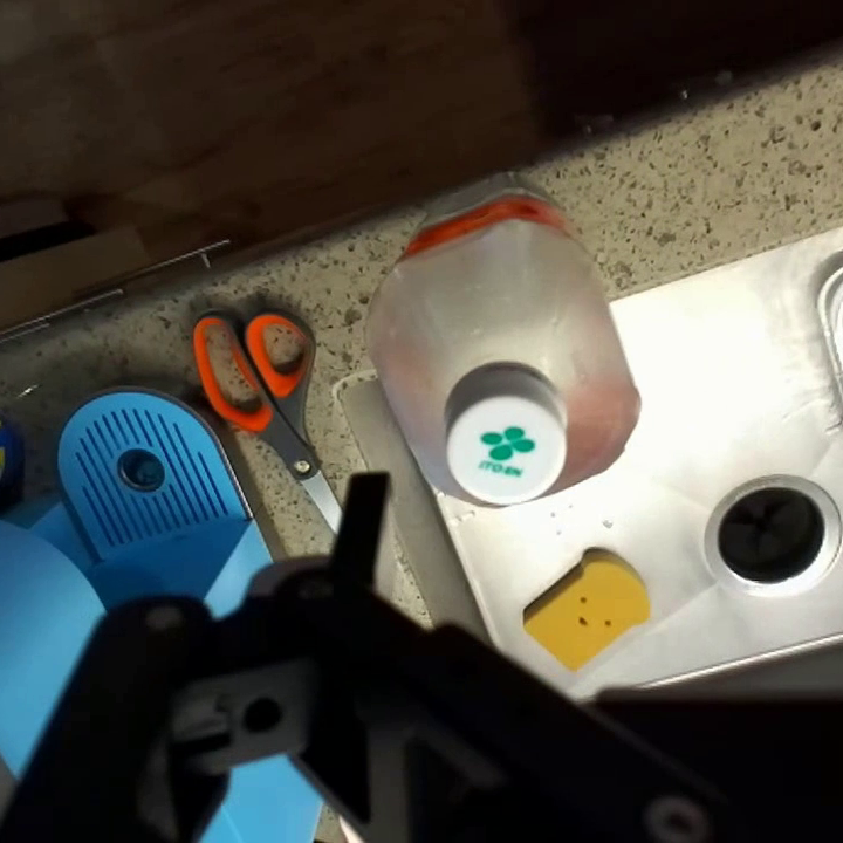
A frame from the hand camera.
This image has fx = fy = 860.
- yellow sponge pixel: (588,609)
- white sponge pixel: not in this picture
